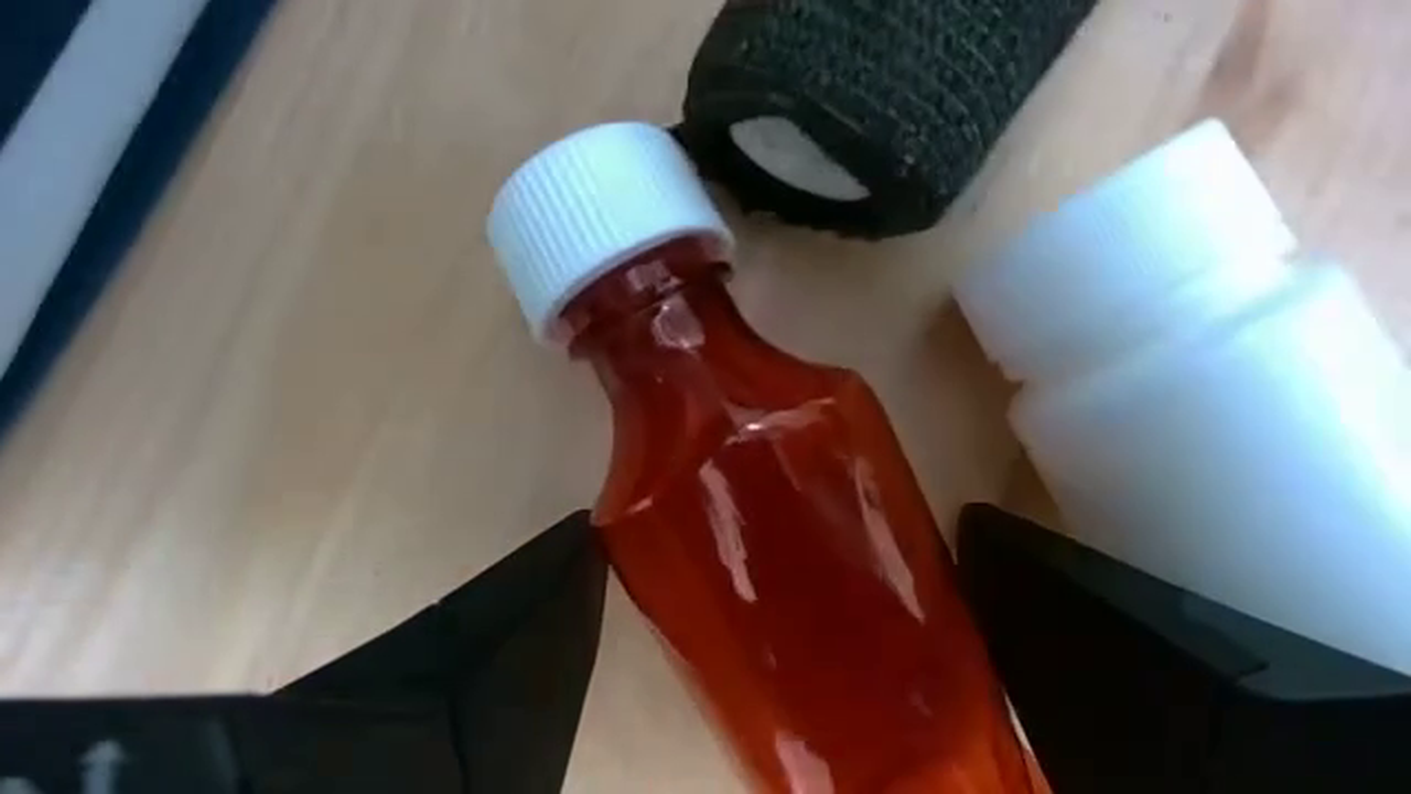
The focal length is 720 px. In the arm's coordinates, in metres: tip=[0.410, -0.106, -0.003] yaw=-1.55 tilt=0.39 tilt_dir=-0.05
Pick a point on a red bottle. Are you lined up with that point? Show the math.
Red bottle: at (781, 561)
Going straight down, the gripper lands at: (777, 528)
Error right in the image ≈ -0.003 m
Error up in the image ≈ 0.000 m
Image right, in the arm's axes = (cos(yaw), sin(yaw)) = (cos(-1.55), sin(-1.55)) = (0.021, -1.000)
Image up, in the arm's axes = (-sin(yaw), cos(yaw)) = (1.000, 0.021)
Move = error right × image right + error up × image up = -0.003 × (0.021, -1.000) + 0.000 × (1.000, 0.021) = (0.000, 0.003) m
New position = tip + move = (0.410, -0.106) + (0.000, 0.003) = (0.410, -0.103) m
Length of the move = √(0.000² + 0.003²) = 0.003 m
Lined up (within 0.02 m)? 0.003 < 0.02, so yes
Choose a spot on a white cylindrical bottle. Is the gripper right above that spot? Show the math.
White cylindrical bottle: at (1198, 351)
Going straight down, the gripper lands at: (777, 528)
Error right in the image ≈ 0.042 m
Error up in the image ≈ 0.023 m
Image right, in the arm's axes = (cos(yaw), sin(yaw)) = (cos(-1.55), sin(-1.55)) = (0.021, -1.000)
Image up, in the arm's axes = (-sin(yaw), cos(yaw)) = (1.000, 0.021)
Move = error right × image right + error up × image up = 0.042 × (0.021, -1.000) + 0.023 × (1.000, 0.021) = (0.024, -0.042) m
New position = tip + move = (0.410, -0.106) + (0.024, -0.042) = (0.434, -0.148) m
Length of the move = √(0.024² + (-0.042)²) = 0.048 m
Lined up (within 0.02 m)? 0.048 ≥ 0.02, so no
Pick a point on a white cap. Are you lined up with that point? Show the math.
White cap: at (605, 197)
Going straight down, the gripper lands at: (777, 528)
Error right in the image ≈ -0.023 m
Error up in the image ≈ 0.042 m
Image right, in the arm's axes = (cos(yaw), sin(yaw)) = (cos(-1.55), sin(-1.55)) = (0.021, -1.000)
Image up, in the arm's axes = (-sin(yaw), cos(yaw)) = (1.000, 0.021)
Move = error right × image right + error up × image up = -0.023 × (0.021, -1.000) + 0.042 × (1.000, 0.021) = (0.042, 0.024) m
New position = tip + move = (0.410, -0.106) + (0.042, 0.024) = (0.452, -0.082) m
Length of the move = √(0.042² + 0.024²) = 0.048 m
Lined up (within 0.02 m)? 0.048 ≥ 0.02, so no
